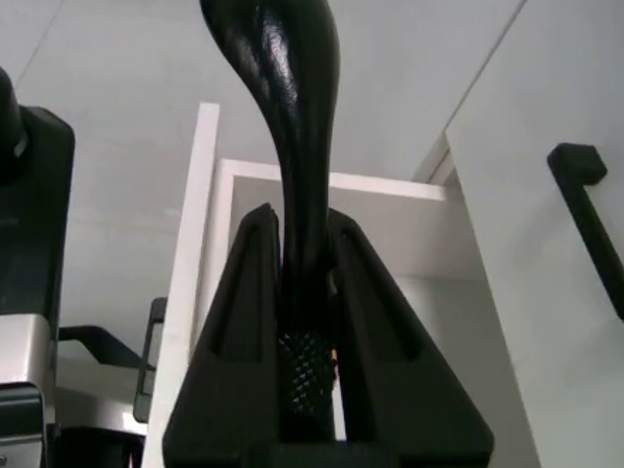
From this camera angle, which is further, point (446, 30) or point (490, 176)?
point (446, 30)

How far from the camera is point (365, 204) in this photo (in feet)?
1.47

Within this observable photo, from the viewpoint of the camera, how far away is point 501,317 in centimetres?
32.6

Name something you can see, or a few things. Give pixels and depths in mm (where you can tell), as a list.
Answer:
- black spoon (278, 78)
- drawer (195, 205): 326 mm

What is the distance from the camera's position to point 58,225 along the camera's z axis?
364 mm

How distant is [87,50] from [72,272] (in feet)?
2.50

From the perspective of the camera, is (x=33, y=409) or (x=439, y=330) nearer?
(x=33, y=409)

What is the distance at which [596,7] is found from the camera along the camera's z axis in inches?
10.71

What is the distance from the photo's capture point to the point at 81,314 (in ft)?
2.74

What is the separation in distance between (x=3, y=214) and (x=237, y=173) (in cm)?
19.5

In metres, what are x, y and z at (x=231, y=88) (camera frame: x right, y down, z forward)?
(-0.221, -0.394, 1.236)

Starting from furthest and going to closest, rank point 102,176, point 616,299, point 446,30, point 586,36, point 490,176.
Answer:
point 102,176 > point 446,30 > point 490,176 > point 586,36 > point 616,299

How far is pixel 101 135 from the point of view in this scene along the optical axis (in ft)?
3.62

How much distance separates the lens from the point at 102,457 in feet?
1.70

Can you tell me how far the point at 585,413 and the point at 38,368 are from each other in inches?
12.90

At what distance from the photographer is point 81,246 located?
0.92 metres

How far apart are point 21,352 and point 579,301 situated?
13.56 inches

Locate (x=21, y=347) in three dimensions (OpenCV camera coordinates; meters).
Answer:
(-0.199, 0.078, 0.298)
